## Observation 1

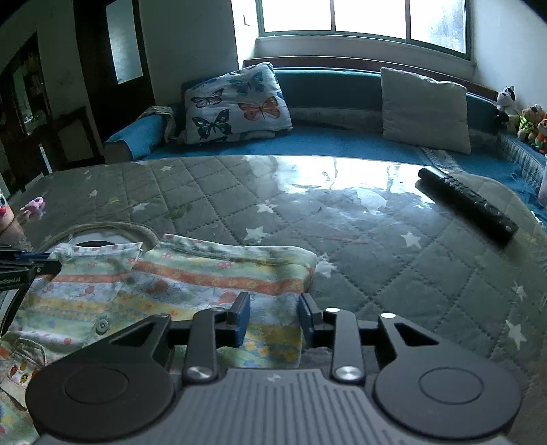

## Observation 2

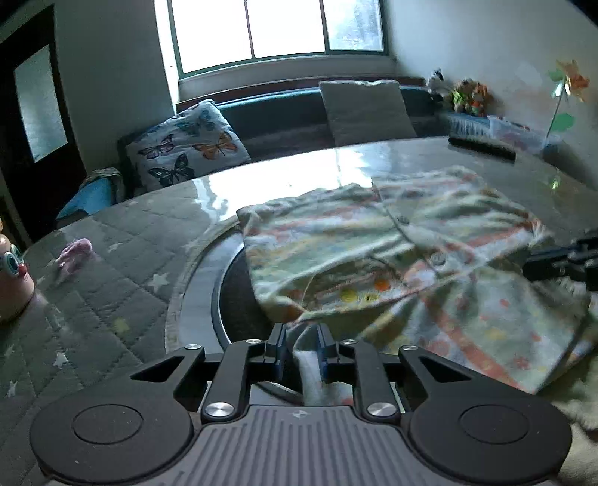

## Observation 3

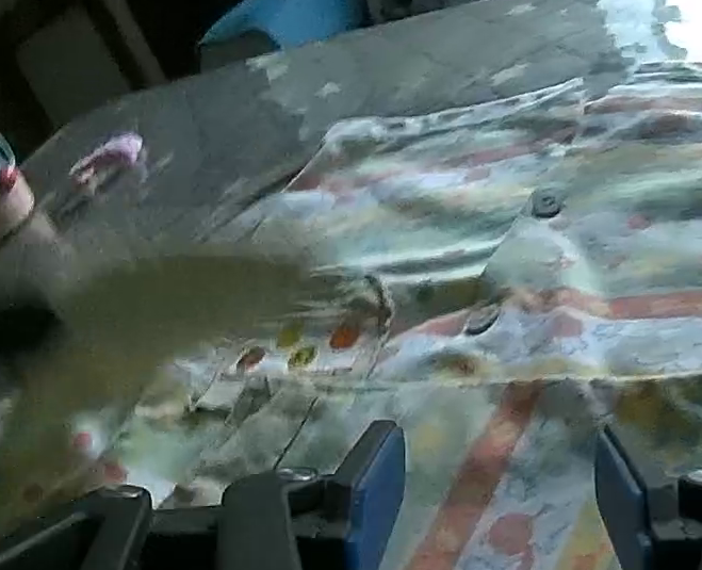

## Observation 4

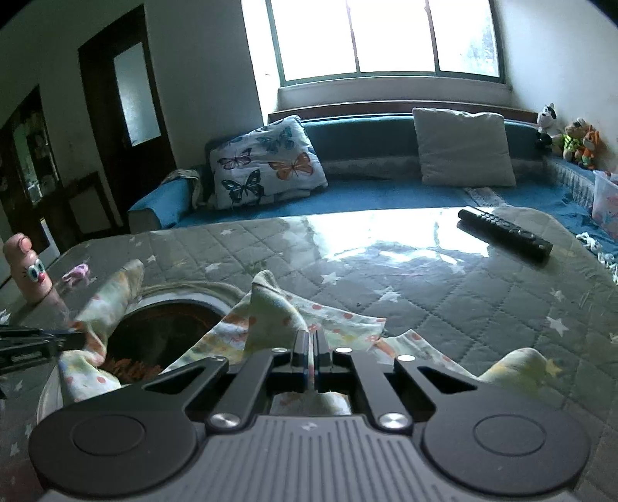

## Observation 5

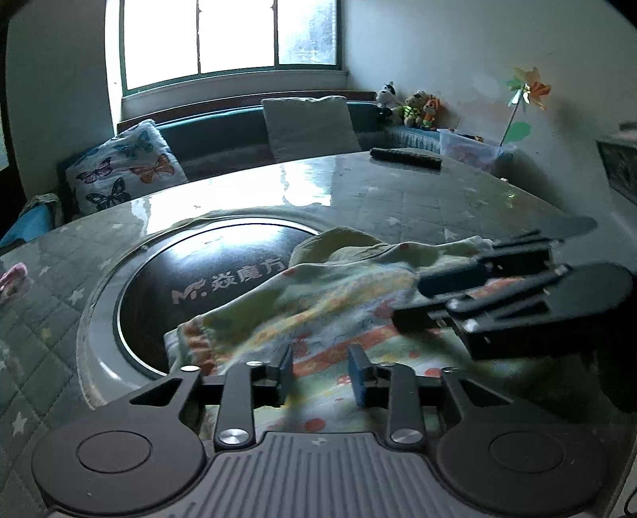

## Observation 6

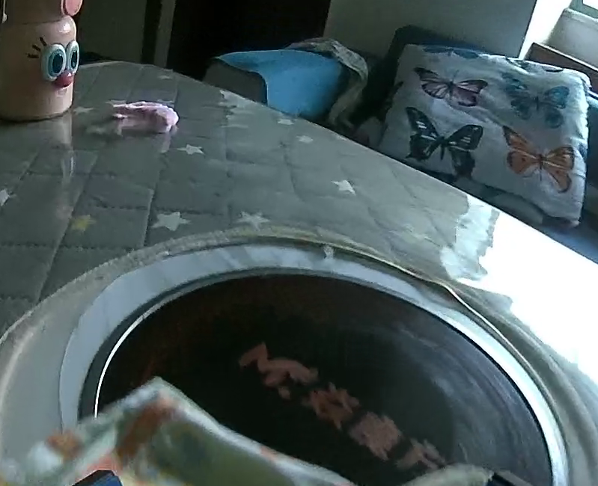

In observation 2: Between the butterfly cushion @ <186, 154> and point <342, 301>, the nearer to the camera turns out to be point <342, 301>.
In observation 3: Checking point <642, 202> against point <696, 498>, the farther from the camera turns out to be point <642, 202>.
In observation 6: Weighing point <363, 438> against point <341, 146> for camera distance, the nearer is point <363, 438>.
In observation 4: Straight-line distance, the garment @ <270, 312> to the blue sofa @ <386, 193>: one hundred thirty-six centimetres.
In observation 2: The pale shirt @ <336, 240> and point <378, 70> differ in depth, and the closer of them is the pale shirt @ <336, 240>.
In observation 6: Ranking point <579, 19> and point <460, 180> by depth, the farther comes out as point <579, 19>.
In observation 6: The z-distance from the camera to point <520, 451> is twenty-six centimetres.
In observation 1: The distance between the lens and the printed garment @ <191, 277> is twenty-one centimetres.
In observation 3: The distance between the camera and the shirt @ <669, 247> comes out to twenty-seven centimetres.
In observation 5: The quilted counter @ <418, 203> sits forty-one centimetres from the camera.
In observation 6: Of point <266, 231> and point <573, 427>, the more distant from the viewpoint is point <266, 231>.
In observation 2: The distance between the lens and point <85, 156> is one hundred forty-one centimetres.
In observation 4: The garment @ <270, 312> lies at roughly twenty-two centimetres from the camera.
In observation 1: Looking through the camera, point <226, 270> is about twenty-one centimetres away.
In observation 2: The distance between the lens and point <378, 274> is twenty-two centimetres.
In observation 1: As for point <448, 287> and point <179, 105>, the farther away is point <179, 105>.
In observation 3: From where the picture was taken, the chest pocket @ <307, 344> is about thirty-three centimetres away.
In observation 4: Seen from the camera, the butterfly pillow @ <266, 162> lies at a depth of one hundred fifty-one centimetres.
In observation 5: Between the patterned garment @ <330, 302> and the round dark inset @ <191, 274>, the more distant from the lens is the round dark inset.
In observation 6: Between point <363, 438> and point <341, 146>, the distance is forty centimetres.
